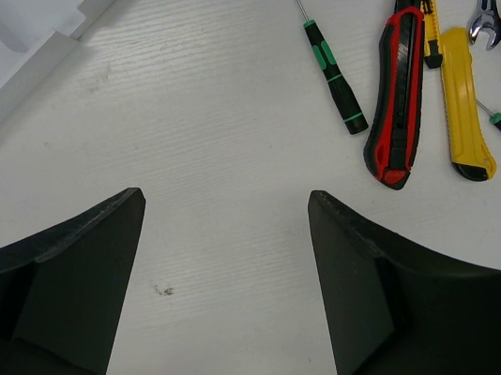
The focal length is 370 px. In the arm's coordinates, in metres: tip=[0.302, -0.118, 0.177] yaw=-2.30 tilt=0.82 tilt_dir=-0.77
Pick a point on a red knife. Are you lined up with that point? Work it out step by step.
Red knife: pixel (399, 90)
Where the gripper would land, going straight down: (224, 163)
Error right in the image ≈ 0.137 m
Error up in the image ≈ 0.060 m
Image right, in the arm's axes = (cos(yaw), sin(yaw)) = (cos(-2.30), sin(-2.30)) = (-0.666, -0.746)
Image up, in the arm's axes = (-sin(yaw), cos(yaw)) = (0.746, -0.666)
Move = error right × image right + error up × image up = 0.137 × (-0.666, -0.746) + 0.060 × (0.746, -0.666) = (-0.046, -0.142) m
Goal = tip + move = (0.302, -0.118) + (-0.046, -0.142) = (0.256, -0.260) m
Length of the move = √((-0.046)² + (-0.142)²) = 0.149 m
Lined up (within 0.02 m)? 0.149 ≥ 0.02, so no
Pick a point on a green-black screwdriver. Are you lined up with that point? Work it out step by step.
Green-black screwdriver: pixel (334, 75)
Where the gripper would land, going straight down: (224, 163)
Error right in the image ≈ 0.087 m
Error up in the image ≈ 0.071 m
Image right, in the arm's axes = (cos(yaw), sin(yaw)) = (cos(-2.30), sin(-2.30)) = (-0.666, -0.746)
Image up, in the arm's axes = (-sin(yaw), cos(yaw)) = (0.746, -0.666)
Move = error right × image right + error up × image up = 0.087 × (-0.666, -0.746) + 0.071 × (0.746, -0.666) = (-0.005, -0.112) m
Goal = tip + move = (0.302, -0.118) + (-0.005, -0.112) = (0.297, -0.230) m
Length of the move = √((-0.005)² + (-0.112)²) = 0.112 m
Lined up (within 0.02 m)? 0.112 ≥ 0.02, so no
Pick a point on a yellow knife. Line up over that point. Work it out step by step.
Yellow knife: pixel (460, 90)
Where the gripper would land, going straight down: (224, 163)
Error right in the image ≈ 0.188 m
Error up in the image ≈ 0.061 m
Image right, in the arm's axes = (cos(yaw), sin(yaw)) = (cos(-2.30), sin(-2.30)) = (-0.666, -0.746)
Image up, in the arm's axes = (-sin(yaw), cos(yaw)) = (0.746, -0.666)
Move = error right × image right + error up × image up = 0.188 × (-0.666, -0.746) + 0.061 × (0.746, -0.666) = (-0.080, -0.181) m
Goal = tip + move = (0.302, -0.118) + (-0.080, -0.181) = (0.222, -0.299) m
Length of the move = √((-0.080)² + (-0.181)²) = 0.198 m
Lined up already (within 0.02 m)? 0.198 ≥ 0.02, so no
